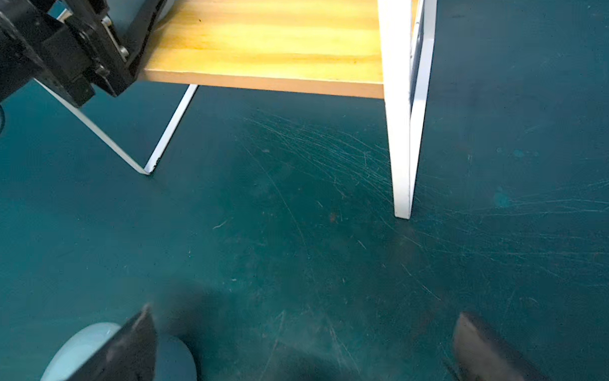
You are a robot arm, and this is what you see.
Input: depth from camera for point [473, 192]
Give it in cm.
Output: ~30.1 cm.
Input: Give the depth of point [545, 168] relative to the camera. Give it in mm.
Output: ~294 mm.
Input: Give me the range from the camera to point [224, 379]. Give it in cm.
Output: ~28.7 cm.
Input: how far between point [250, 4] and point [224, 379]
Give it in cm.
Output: ~26.6 cm.
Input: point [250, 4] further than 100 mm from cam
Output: Yes.
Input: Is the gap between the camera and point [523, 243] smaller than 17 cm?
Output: No.
